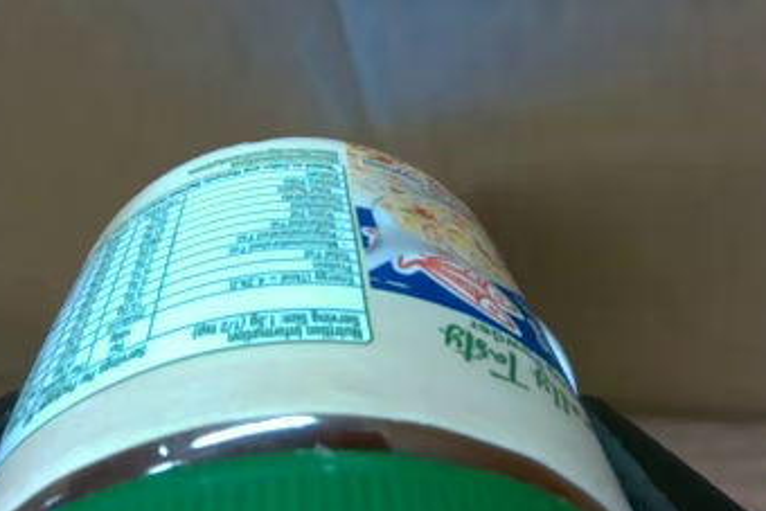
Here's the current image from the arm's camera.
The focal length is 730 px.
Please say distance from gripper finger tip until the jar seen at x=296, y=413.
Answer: 35 mm
